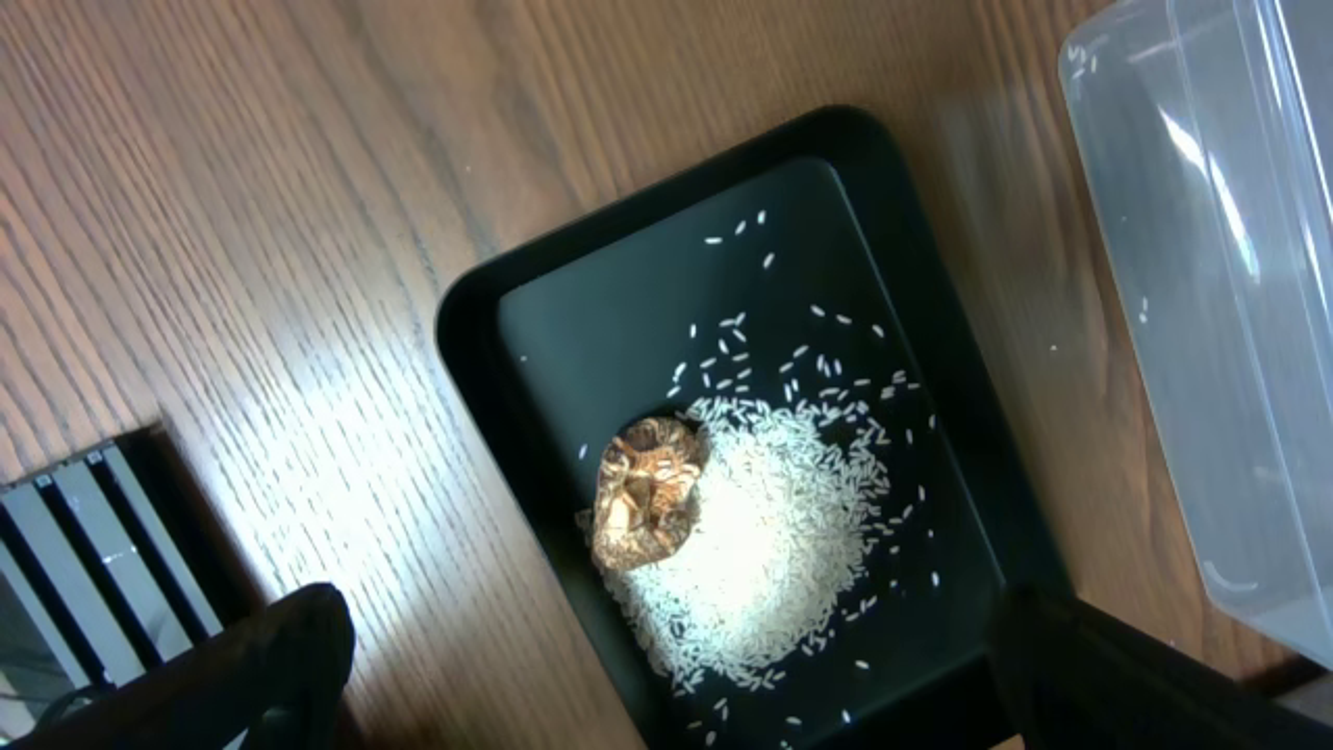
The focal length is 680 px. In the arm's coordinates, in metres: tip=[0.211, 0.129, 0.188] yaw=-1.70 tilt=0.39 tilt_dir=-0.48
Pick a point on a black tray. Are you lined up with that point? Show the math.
Black tray: at (567, 319)
Where the gripper would land: (604, 412)
Offset right in the picture ≈ -0.016 m
Offset up in the picture ≈ 0.040 m
Picture right, in the arm's axes = (cos(yaw), sin(yaw)) = (cos(-1.70), sin(-1.70)) = (-0.129, -0.992)
Picture up, in the arm's axes = (-sin(yaw), cos(yaw)) = (0.992, -0.129)
Move = offset right · picture right + offset up · picture up = -0.016 · (-0.129, -0.992) + 0.040 · (0.992, -0.129) = (0.042, 0.011) m
Goal = tip + move = (0.211, 0.129) + (0.042, 0.011) = (0.253, 0.140) m
Length of the move = √(0.042² + 0.011²) = 0.043 m
Lined up (within 0.02 m)? 0.043 ≥ 0.02, so no
